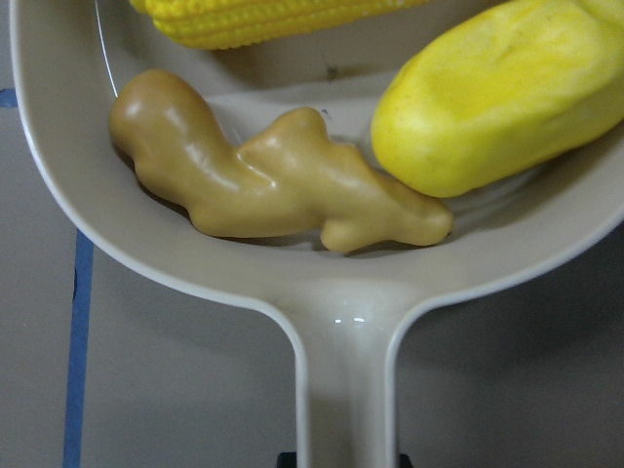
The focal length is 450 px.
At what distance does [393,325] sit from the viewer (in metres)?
0.139

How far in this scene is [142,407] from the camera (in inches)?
8.76

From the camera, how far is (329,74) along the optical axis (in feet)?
0.631

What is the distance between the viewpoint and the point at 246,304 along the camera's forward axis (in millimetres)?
141

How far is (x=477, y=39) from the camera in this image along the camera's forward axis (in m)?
0.141

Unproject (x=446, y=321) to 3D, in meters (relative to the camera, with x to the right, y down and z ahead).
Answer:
(0.058, 0.037, 0.198)

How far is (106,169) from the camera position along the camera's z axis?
17.3 centimetres

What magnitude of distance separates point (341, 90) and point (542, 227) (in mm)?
97

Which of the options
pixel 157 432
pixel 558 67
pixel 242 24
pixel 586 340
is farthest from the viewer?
pixel 157 432

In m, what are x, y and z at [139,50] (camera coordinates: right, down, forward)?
(-0.075, -0.081, 0.197)

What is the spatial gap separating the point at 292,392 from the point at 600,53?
173 mm

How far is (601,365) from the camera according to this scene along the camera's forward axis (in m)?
0.187

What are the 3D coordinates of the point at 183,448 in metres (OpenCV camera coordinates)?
(-0.062, 0.102, 0.218)

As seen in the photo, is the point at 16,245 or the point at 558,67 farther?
the point at 16,245

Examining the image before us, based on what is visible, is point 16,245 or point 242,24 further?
point 16,245

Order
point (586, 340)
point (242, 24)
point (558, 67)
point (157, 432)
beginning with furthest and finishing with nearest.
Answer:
point (157, 432) → point (586, 340) → point (242, 24) → point (558, 67)

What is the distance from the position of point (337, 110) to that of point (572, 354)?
14.2cm

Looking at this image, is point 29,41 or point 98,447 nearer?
point 29,41

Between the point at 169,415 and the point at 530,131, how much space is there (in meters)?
0.198

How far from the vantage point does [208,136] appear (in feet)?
0.548

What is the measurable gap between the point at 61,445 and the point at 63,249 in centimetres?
10.0

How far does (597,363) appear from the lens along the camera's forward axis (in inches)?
7.37

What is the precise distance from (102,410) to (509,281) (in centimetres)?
20.3
